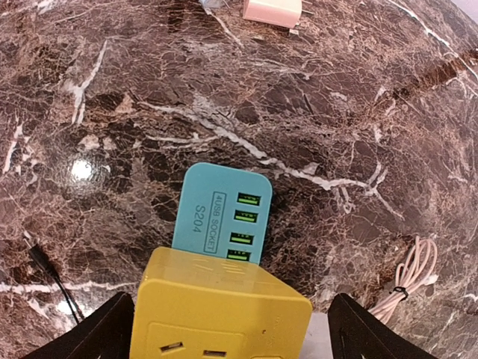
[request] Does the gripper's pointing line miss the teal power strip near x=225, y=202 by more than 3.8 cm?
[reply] No.
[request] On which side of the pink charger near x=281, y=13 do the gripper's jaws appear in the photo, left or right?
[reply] left
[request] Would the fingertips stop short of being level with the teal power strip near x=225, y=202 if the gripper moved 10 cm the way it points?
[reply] No.
